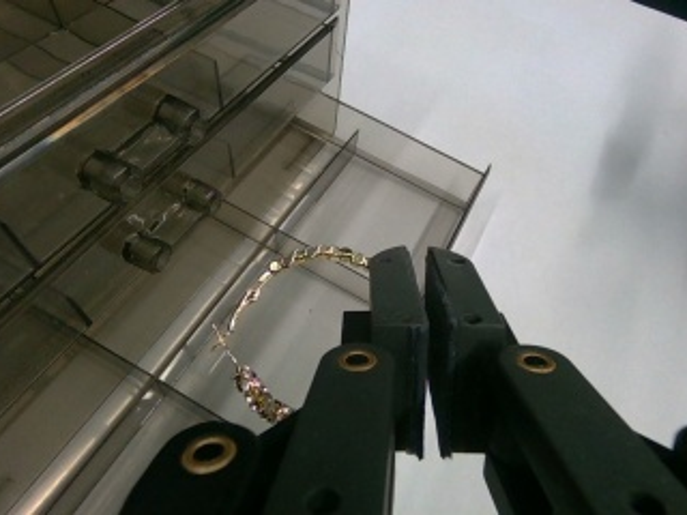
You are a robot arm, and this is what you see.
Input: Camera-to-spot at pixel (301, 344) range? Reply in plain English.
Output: 7.5 in, roughly.
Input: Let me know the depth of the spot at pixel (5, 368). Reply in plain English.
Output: It's 4.9 in away.
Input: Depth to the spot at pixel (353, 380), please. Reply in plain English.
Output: Its depth is about 2.6 in.
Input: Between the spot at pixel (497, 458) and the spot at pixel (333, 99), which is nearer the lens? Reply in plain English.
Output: Should be the spot at pixel (497, 458).
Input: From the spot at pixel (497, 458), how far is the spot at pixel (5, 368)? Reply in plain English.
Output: Best guess: 4.8 in.
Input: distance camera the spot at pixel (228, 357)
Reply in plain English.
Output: About 7.3 in.
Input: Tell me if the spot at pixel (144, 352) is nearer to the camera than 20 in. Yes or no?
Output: yes
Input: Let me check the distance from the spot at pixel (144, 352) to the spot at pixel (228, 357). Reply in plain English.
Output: approx 1.2 in
